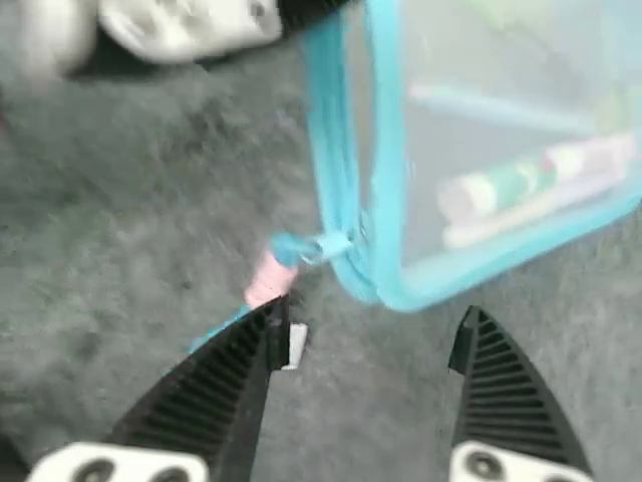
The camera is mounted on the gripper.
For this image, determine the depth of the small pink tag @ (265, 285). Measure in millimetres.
about 219 millimetres
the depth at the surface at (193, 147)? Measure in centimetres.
about 21.6 centimetres
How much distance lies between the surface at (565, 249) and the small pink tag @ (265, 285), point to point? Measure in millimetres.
about 174 millimetres
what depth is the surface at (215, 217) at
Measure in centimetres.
about 21.9 centimetres
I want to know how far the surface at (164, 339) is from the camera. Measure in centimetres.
about 21.7 centimetres
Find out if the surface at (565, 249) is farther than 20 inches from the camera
no
